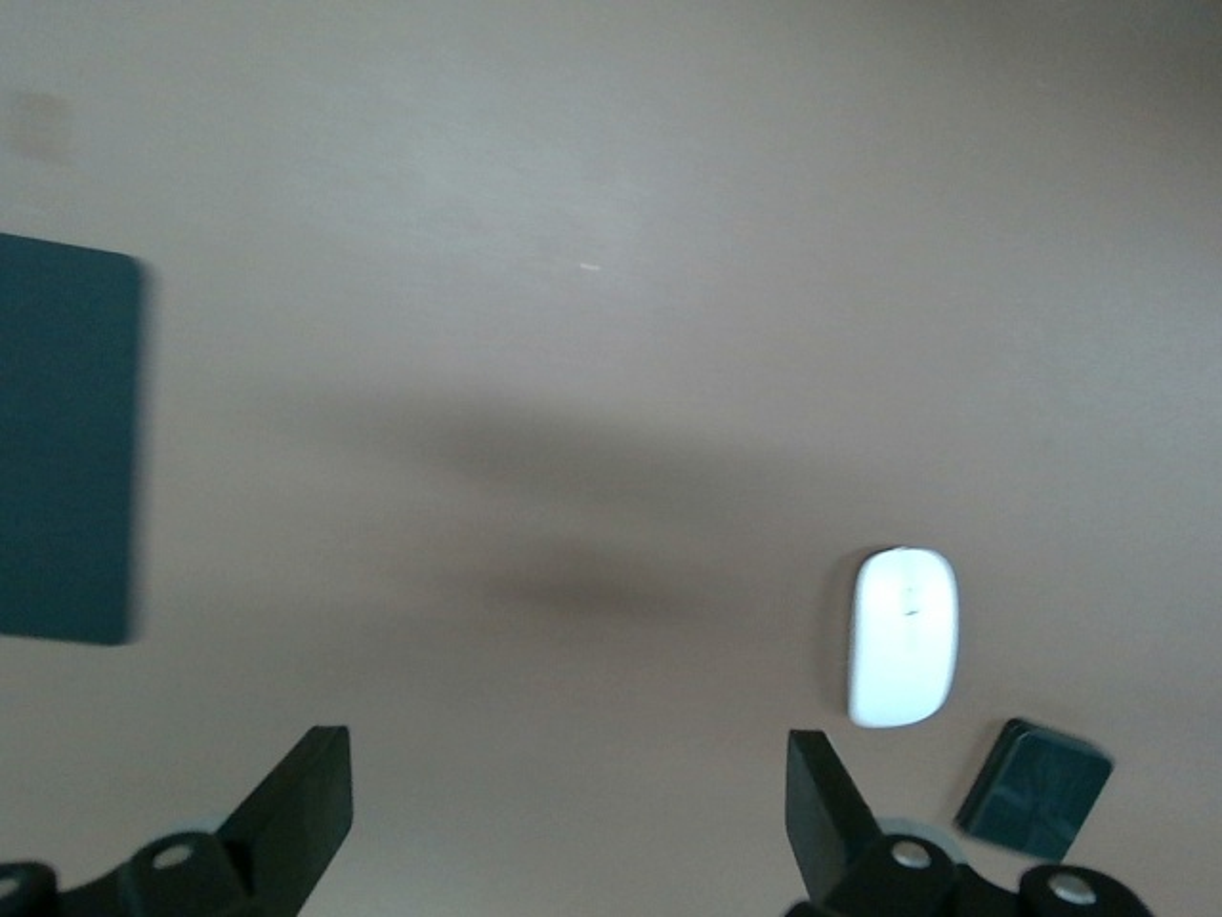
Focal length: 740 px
**Okay, and how long is the white mouse at pixel column 905, row 606? (Unit: centimeters)**
10.9 centimeters.

**the white mouse at pixel column 905, row 606 broader than 9 centimeters**
No.

**Depth of the white mouse at pixel column 905, row 606 from the viewer? (Unit: centimeters)**
42.8 centimeters.

